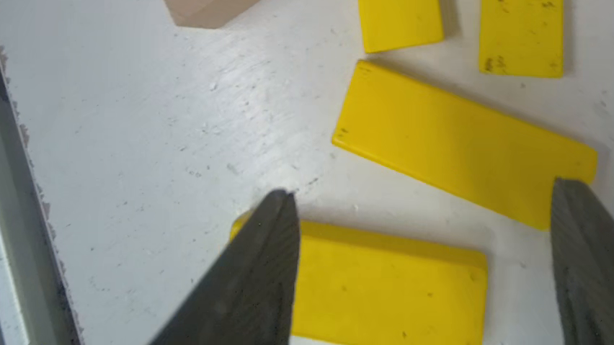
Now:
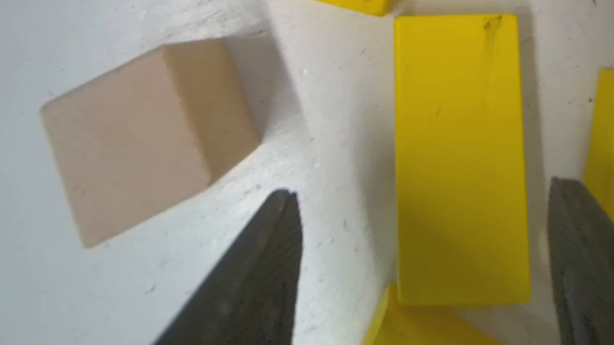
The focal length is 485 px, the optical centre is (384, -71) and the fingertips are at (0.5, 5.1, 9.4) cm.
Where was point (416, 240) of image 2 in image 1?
[371, 14]
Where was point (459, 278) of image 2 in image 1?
[399, 31]
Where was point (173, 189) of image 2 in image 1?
out of view
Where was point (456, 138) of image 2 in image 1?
out of view
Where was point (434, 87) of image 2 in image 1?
out of view
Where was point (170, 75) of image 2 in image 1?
out of view
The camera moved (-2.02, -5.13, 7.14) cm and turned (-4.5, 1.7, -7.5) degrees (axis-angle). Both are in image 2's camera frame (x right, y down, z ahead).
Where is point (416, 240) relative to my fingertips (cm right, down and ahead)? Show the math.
Same point in image 1: (371, 14)
Lens distortion: small
Corrected for the turn = (371, 14) rotated by (4.5, -1.7, 7.5) degrees = (348, -28)
Parallax in y = -28 − 240 = -268 px
Pixels from centre = -28 − (-71) = 43 px
Depth = (focal length × move down − pixels from centre × move ahead) ÷ parallax = (485 × (-5.13) − 43 × 7.14) ÷ (-268) = (-2488.05 − 307.02) ÷ (-268) = -2795.07 ÷ (-268) = 10.4 cm
Right of the camera ≈ 0.7 cm
Down from the camera ≈ 6.2 cm
Offset = (right, down, depth) − fingertips = (0.7, 6.2, 10.4) − (0.5, 5.1, 9.4) = (0.2, 1.1, 1.0) cm
Between the fingers? maybe
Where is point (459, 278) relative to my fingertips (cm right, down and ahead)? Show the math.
Same point in image 1: (399, 31)
Lens distortion: small
Corrected for the turn = (399, 31) rotated by (4.5, -1.7, 7.5) degrees = (374, -8)
Parallax in y = -8 − 278 = -286 px
Pixels from centre = -8 − (-71) = 63 px
Depth = (focal length × move down − pixels from centre × move ahead) ÷ parallax = (485 × (-5.13) − 63 × 7.14) ÷ (-286) = (-2488.05 − 449.82) ÷ (-286) = -2937.87 ÷ (-286) = 10.3 cm
Right of the camera ≈ 1.6 cm
Down from the camera ≈ 6.9 cm
Offset = (right, down, depth) − fingertips = (1.6, 6.9, 10.3) − (0.5, 5.1, 9.4) = (1.1, 1.8, 0.9) cm
Between the fingers? no
